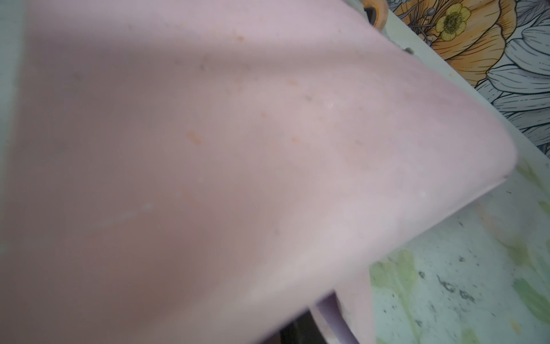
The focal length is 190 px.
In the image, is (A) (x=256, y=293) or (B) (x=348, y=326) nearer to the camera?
(A) (x=256, y=293)

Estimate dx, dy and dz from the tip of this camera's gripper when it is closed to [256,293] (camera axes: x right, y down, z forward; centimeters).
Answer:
(-0.3, -1.5, -3.6)

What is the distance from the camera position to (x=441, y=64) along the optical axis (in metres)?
0.389

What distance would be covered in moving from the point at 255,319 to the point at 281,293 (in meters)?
0.011

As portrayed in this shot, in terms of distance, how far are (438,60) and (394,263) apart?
46.0 cm

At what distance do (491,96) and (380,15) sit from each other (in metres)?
0.415

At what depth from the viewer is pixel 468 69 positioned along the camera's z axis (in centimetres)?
43.7

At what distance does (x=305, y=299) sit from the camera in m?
0.067

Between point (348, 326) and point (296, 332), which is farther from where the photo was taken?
point (348, 326)

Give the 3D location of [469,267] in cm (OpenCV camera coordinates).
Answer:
(16.0, 7.5, 15.3)

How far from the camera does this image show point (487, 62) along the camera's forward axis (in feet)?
1.357

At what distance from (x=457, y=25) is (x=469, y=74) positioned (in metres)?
0.105

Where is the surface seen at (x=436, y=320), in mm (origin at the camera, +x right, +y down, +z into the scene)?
(107, 92, 123)

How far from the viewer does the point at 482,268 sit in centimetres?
15.7

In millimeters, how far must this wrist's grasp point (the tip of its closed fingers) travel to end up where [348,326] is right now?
53

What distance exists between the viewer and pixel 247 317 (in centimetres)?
6.3

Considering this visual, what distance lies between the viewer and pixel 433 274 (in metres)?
0.138

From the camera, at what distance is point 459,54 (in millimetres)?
443

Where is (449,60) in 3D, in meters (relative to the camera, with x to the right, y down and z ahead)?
(0.432, -0.234, 0.458)

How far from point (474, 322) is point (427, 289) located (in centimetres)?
3.8

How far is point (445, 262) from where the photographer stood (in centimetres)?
14.7
